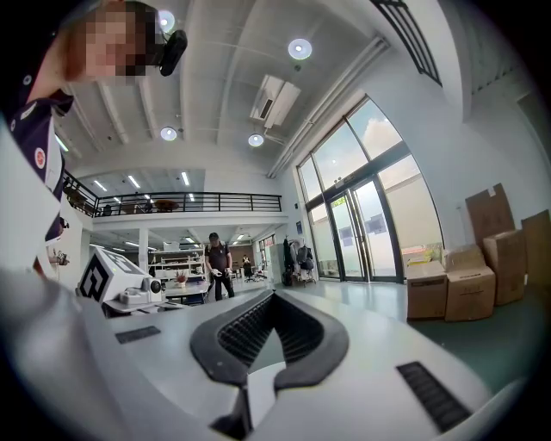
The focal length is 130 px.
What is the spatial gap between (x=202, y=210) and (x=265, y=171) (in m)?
3.170

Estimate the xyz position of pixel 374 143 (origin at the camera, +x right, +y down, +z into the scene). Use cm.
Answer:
(227.0, -190.1, 227.7)

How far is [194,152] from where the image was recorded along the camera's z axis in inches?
176.38

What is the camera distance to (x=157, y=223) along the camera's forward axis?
3.221 metres

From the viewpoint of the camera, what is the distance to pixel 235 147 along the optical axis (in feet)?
16.751

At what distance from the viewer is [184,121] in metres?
3.305

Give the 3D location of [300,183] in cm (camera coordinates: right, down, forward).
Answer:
(93.4, -163.6, 480.0)

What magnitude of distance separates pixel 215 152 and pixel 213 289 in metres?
5.486

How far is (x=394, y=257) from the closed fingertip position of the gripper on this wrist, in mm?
3140

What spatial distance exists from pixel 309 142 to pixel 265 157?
2.686 meters

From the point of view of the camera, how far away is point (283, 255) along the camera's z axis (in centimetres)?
482.7

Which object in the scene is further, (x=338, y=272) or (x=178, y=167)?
(x=178, y=167)

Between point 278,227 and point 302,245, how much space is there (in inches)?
79.99

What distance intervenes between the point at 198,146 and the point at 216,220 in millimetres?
3514

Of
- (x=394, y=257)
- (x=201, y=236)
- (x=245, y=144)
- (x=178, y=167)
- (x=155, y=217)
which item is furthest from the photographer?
(x=201, y=236)

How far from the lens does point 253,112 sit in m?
3.086

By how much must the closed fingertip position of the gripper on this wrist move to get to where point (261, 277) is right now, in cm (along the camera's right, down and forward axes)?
(-74.2, 266.2, 636.7)

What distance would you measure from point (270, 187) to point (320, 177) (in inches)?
93.64

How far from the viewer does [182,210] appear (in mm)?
3960

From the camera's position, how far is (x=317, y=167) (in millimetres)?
4038

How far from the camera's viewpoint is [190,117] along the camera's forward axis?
3.409m

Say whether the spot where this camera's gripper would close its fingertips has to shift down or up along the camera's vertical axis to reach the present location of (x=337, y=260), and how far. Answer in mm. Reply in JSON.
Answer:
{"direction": "down", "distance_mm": 924}

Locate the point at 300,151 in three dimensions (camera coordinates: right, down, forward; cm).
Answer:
(88.6, -262.1, 415.9)

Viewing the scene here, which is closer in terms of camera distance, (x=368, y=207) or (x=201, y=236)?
(x=368, y=207)

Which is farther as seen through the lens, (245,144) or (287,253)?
(245,144)

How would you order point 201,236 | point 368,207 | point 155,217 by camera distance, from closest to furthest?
point 368,207 < point 155,217 < point 201,236

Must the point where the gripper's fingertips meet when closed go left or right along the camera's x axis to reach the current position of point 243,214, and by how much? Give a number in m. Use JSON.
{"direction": "left", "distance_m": 1.126}
